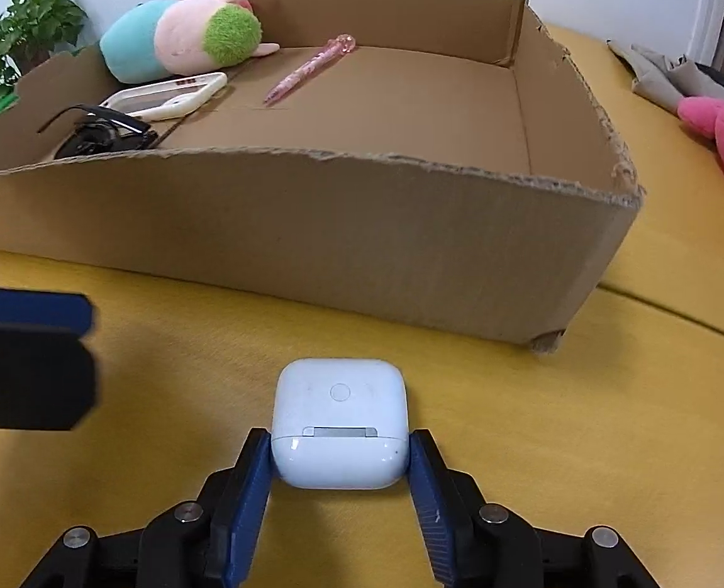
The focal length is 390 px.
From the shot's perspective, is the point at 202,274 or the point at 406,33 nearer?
the point at 202,274

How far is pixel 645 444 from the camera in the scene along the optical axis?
12.3cm

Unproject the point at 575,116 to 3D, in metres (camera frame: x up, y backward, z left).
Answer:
(0.079, -0.138, -0.093)

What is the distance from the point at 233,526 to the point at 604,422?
5.59 inches

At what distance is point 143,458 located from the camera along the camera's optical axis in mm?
122

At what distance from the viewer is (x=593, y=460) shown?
121 mm

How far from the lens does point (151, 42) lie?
0.286 metres

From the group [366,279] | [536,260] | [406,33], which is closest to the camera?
[536,260]

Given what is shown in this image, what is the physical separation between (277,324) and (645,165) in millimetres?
317

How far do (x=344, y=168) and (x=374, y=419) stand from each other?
0.234ft

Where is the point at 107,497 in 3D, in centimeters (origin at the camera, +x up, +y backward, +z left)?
(-7.6, -11.0, 9.8)

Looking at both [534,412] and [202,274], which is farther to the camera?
[202,274]

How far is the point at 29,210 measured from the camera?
13.5 cm

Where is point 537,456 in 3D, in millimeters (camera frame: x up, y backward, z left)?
(-58, -124, -66)

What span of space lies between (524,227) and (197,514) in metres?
0.104

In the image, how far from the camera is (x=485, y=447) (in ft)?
0.417

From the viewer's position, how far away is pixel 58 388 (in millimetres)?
55

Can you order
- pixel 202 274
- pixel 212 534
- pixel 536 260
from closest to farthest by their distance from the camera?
pixel 212 534 → pixel 536 260 → pixel 202 274

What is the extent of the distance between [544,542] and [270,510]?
0.088 metres

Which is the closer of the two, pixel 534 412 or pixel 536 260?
pixel 536 260

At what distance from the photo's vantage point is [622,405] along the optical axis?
134 millimetres

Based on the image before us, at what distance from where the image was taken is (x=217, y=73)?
0.299m

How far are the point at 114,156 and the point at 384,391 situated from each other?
114mm
